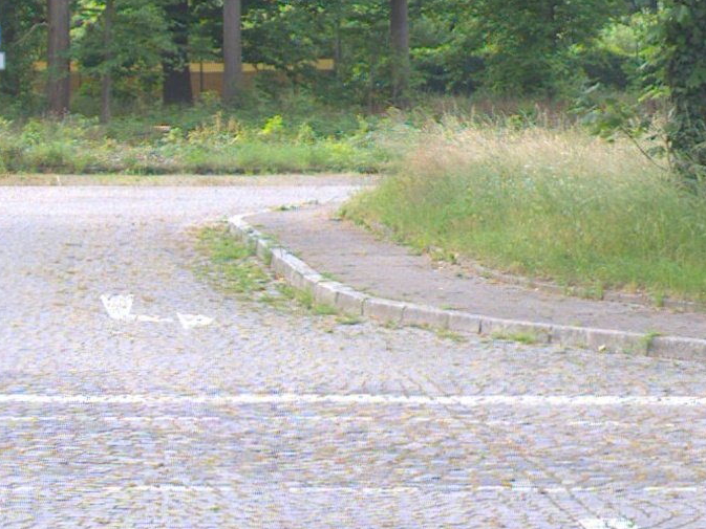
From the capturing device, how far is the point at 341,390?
61.0 feet

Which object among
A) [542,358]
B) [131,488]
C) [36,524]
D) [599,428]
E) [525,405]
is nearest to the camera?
[36,524]

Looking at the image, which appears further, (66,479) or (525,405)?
(525,405)

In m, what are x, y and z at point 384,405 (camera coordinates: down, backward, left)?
(0.68, -17.33, -0.15)

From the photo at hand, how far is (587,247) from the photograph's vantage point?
1080 inches

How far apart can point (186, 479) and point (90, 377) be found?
5330 mm

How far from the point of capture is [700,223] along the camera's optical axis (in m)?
26.3

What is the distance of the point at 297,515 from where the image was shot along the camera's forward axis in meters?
12.8

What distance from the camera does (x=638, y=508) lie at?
13.1m

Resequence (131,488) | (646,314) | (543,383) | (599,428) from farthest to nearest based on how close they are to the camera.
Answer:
1. (646,314)
2. (543,383)
3. (599,428)
4. (131,488)

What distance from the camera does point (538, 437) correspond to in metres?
16.1

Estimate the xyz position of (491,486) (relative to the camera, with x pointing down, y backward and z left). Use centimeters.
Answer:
(85, -1382, -53)

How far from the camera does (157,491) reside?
1353 cm

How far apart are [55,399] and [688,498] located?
5.10 m

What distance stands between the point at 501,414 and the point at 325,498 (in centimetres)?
397

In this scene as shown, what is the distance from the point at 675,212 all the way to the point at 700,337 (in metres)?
4.54

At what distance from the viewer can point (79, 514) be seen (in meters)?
12.7

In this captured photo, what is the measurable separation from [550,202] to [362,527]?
1836 cm

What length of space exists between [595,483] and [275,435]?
2.21m

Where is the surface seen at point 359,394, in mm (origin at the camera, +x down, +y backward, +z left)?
(650, -18159, -32)

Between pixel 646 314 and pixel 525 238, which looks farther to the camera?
pixel 525 238

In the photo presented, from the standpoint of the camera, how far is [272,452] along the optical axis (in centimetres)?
1516

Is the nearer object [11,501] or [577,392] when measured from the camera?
[11,501]
